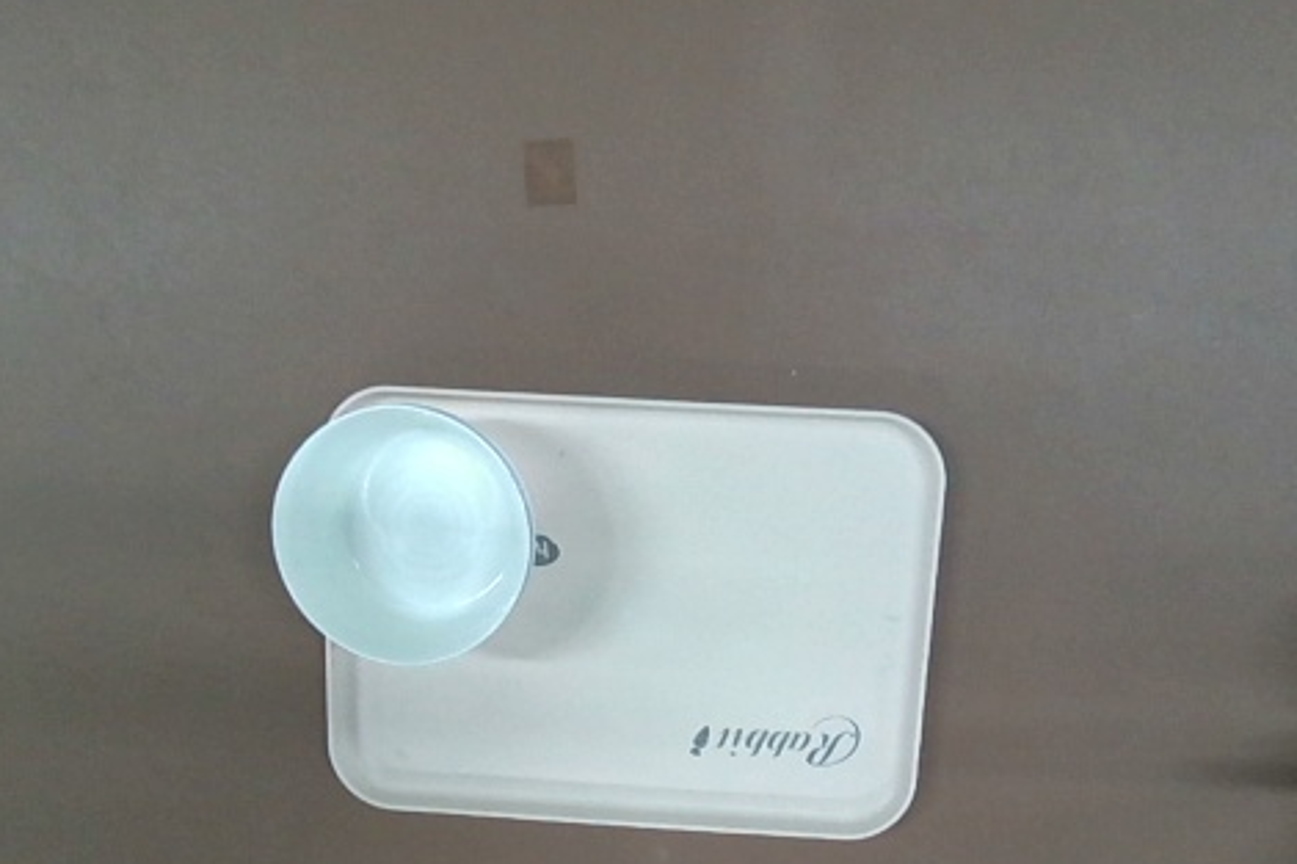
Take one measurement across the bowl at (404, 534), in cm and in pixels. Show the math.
Physical span: about 12.0 cm
Edges: (371, 410), (434, 662)
Apparent span = sqrt((434 - 371)^2 + (662 - 410)^2) = 260 px
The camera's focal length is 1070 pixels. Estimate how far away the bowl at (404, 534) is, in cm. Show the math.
Depth = focal length * physical span / apparent span = 1070 * 12.0 / 260 = 49.4 cm
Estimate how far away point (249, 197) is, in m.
0.51
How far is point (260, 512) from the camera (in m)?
0.55
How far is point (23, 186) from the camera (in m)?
0.52
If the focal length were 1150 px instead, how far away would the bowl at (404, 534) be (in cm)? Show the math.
Depth = focal length * physical span / apparent span = 1150 * 12.0 / 260 = 53.1 cm
